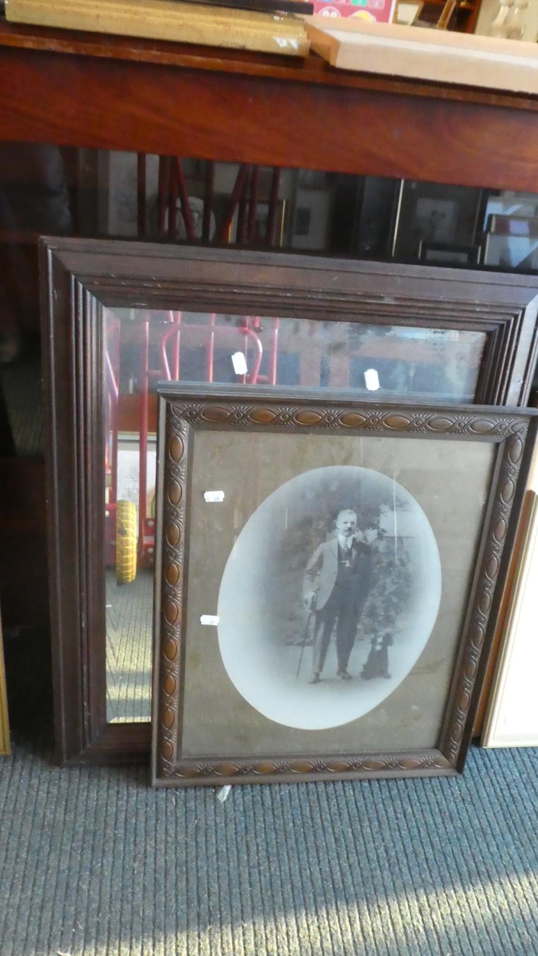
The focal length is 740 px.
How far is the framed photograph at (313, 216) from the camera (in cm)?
89.6
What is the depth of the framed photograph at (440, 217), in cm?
91.5
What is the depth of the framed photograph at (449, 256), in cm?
93.3
